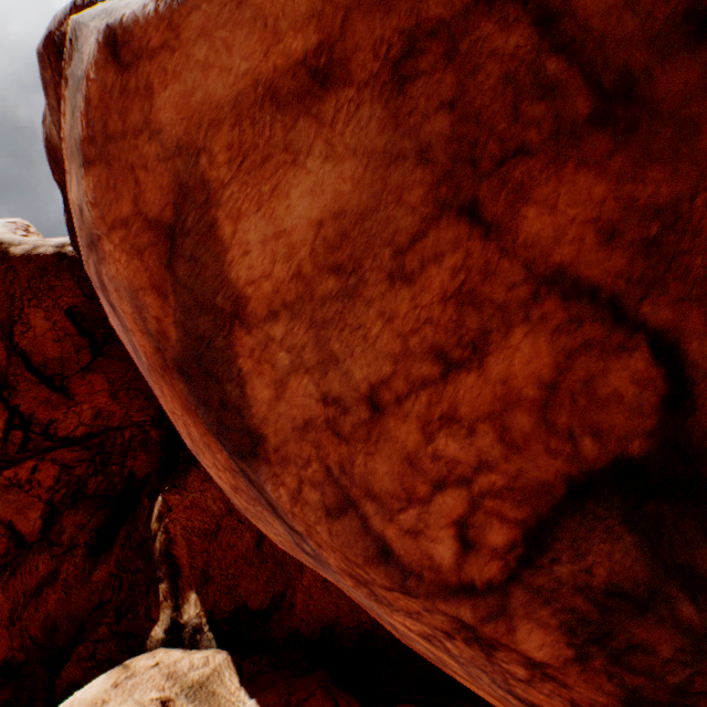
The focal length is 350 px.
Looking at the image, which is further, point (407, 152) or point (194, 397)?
point (194, 397)

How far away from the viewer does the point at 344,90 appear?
96.5 inches

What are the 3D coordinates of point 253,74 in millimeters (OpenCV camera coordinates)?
(-721, -2011, 2549)

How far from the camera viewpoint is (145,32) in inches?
110

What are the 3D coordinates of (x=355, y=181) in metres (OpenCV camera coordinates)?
(0.01, -1.25, 2.57)

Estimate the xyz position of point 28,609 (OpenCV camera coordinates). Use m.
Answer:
(-8.62, 6.78, 9.37)

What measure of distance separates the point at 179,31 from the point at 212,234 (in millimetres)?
1583

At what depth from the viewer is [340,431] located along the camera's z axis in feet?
8.26

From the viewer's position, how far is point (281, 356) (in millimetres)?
2686

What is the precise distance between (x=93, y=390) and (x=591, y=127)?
1517cm

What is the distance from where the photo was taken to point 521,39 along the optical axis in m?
1.87

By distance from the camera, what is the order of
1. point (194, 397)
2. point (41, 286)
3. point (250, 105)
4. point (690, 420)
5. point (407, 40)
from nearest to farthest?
1. point (690, 420)
2. point (407, 40)
3. point (250, 105)
4. point (194, 397)
5. point (41, 286)

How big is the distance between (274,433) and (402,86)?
2653 millimetres

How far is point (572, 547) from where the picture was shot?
1.84m

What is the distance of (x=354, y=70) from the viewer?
2.41 metres

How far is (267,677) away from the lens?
23.0 ft

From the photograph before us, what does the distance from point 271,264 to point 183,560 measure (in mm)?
9789

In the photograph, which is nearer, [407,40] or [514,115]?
[514,115]

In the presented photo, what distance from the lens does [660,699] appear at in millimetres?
1708

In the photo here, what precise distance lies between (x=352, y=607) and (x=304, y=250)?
918 cm

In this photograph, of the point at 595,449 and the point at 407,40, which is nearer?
the point at 595,449

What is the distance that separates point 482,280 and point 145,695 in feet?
29.9

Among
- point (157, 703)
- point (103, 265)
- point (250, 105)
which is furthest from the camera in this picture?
point (157, 703)
